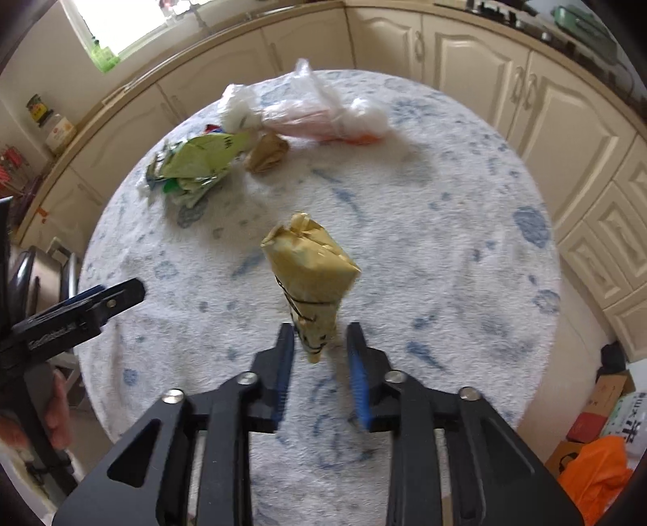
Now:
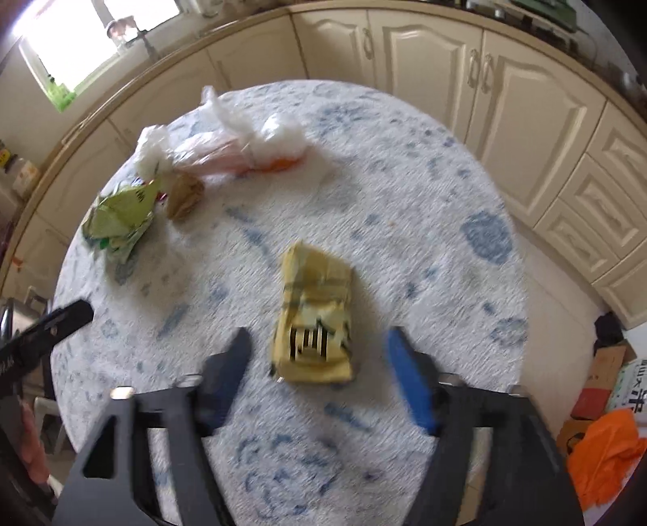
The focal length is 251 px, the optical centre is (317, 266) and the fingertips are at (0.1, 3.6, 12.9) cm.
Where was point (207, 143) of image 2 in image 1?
[300, 108]
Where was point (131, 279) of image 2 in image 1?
[198, 223]
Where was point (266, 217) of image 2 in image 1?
[353, 181]
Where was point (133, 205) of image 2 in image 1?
[220, 149]
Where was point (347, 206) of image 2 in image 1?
[425, 183]
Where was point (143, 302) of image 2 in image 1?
[214, 244]
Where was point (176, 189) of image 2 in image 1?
[263, 144]
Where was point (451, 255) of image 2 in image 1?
[506, 234]
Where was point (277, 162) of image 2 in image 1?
[364, 137]
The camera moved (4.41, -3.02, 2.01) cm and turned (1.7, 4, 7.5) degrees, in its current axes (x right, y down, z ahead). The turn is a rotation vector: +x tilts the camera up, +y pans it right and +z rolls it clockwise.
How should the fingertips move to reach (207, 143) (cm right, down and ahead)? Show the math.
In image 1: (300, 108)
Lens distortion: too large to triangulate
Depth by eye ≈ 17.9 cm
Right of the camera ≈ -9.3 cm
Down from the camera ≈ -10.3 cm
Offset = (right, down, depth) - fingertips = (-9.3, -10.3, 17.9) - (0.1, 3.6, 12.9) = (-9.4, -13.9, 5.0) cm
If I closed now, would that point be between the fingertips? no
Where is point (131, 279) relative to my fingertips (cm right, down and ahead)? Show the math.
In image 1: (198, 223)
Lens distortion: too large to triangulate
Depth by eye ≈ 18.5 cm
Right of the camera ≈ -17.3 cm
Down from the camera ≈ 1.3 cm
Offset = (right, down, depth) - fingertips = (-17.3, 1.3, 18.5) - (0.1, 3.6, 12.9) = (-17.4, -2.3, 5.6) cm
If I closed now, would that point be between the fingertips? no
